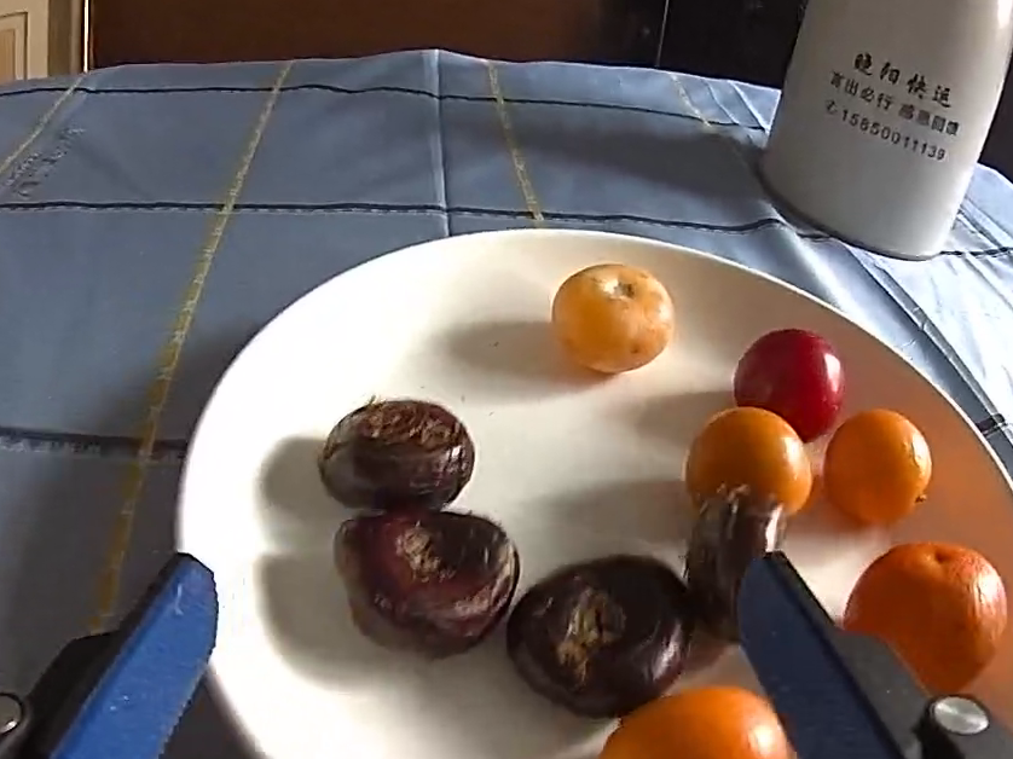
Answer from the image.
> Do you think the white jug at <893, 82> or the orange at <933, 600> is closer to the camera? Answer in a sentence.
When the white jug at <893, 82> and the orange at <933, 600> are compared by distance to the camera, the closer is the orange.
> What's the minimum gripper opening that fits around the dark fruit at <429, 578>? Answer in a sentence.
The real width of the dark fruit at <429, 578> is roughly 4.1 cm.
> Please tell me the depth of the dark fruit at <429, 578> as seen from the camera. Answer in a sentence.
The dark fruit at <429, 578> is at a depth of 16.8 cm.
